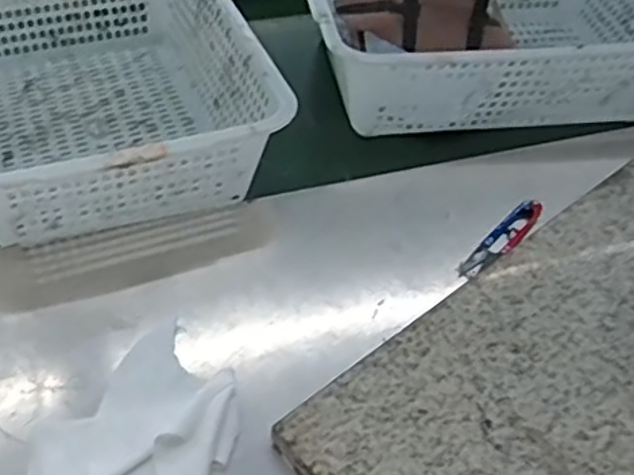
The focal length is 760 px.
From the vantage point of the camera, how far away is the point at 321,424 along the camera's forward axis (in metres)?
0.499

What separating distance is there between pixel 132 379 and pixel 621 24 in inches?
27.23

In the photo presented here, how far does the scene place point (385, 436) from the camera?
1.635ft

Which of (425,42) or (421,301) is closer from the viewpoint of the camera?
(421,301)

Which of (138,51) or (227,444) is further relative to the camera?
(138,51)

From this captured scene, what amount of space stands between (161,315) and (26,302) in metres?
0.136

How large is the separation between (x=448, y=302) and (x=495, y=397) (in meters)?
0.082

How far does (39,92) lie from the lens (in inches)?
31.64

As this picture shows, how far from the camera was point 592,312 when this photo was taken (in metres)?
0.585

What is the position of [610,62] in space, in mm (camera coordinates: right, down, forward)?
(269, -162, 747)

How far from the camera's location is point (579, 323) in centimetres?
57.8

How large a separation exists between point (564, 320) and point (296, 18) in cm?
44.9

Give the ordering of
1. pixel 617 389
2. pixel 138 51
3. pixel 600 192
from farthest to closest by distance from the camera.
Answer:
pixel 138 51
pixel 600 192
pixel 617 389

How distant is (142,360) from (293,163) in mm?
331

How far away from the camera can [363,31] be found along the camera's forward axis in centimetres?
81.9

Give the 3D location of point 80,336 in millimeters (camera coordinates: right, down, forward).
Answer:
(-178, 74, 549)

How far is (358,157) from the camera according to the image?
782mm

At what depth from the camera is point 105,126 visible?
0.768m

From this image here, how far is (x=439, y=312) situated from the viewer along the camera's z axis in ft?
1.870

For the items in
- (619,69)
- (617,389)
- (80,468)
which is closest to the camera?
(80,468)

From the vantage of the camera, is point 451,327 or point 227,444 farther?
point 451,327

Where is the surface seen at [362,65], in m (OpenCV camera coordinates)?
(0.039, -0.157, 0.706)

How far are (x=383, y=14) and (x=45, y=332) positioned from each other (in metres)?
0.492
